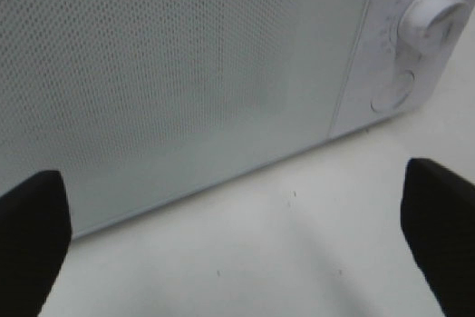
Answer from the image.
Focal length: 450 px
the round button seen at 418,29 position wrt fingertips (millimeters; count right and down and forward as positive) = [108, -17, 157]
TCP lateral offset to the microwave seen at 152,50 (millimeters; positive means right) = -36
the microwave vert. offset from the tool axis, wrist cam (millimeters; use signs: + is down) = -22
fingertips to the microwave along approach axis (millimeters) = 90
